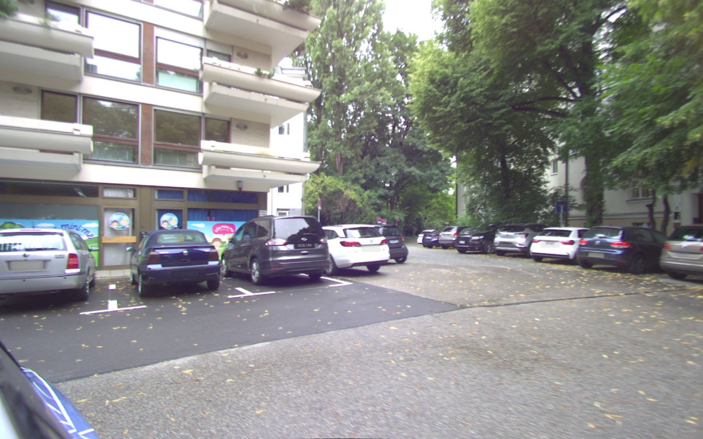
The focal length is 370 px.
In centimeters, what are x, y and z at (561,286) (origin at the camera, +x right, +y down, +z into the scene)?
(508, 157, 861)

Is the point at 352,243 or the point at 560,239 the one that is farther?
the point at 560,239

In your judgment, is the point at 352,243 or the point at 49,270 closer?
the point at 49,270

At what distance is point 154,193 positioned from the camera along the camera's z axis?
12.8 metres

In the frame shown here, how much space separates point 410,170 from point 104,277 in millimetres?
32940

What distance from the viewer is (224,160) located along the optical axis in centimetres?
1224

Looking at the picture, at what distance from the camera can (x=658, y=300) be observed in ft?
22.9

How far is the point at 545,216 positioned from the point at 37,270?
21.8m

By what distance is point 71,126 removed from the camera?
10359mm

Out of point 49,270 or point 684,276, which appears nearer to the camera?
point 49,270

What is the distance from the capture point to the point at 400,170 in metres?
39.8

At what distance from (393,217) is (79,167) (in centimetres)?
3159

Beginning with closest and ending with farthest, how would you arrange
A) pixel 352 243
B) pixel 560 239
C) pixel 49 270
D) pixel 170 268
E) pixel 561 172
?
1. pixel 49 270
2. pixel 170 268
3. pixel 352 243
4. pixel 560 239
5. pixel 561 172

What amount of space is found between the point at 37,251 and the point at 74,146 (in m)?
4.95

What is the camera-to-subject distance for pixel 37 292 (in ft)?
20.8

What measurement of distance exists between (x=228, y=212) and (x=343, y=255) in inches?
244

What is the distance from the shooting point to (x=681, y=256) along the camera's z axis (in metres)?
9.63

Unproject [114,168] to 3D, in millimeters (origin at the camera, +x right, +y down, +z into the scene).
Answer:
(-7603, -1602, 11992)

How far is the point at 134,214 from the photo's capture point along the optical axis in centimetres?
1228

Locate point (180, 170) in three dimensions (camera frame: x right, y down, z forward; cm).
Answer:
(-598, -168, 1320)

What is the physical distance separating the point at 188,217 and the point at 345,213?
24.1 meters

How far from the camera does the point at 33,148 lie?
983cm

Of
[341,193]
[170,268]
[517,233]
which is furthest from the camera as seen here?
[341,193]
